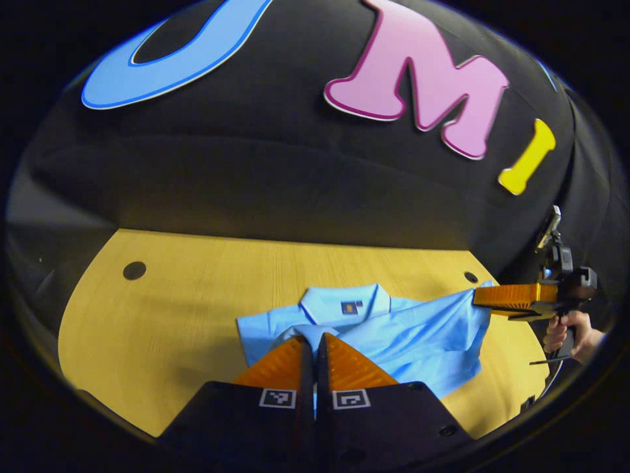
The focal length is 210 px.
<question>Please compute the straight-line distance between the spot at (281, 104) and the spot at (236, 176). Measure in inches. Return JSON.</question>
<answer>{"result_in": 5.4}</answer>
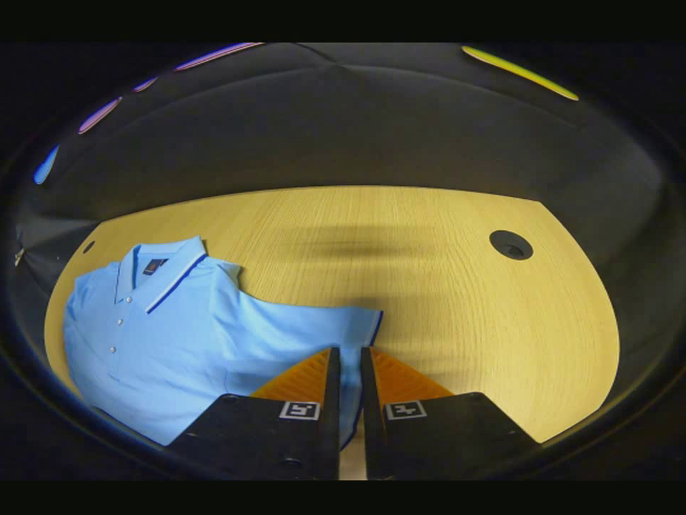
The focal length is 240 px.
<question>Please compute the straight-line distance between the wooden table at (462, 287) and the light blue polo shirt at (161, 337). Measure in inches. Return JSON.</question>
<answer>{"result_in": 13.0}</answer>
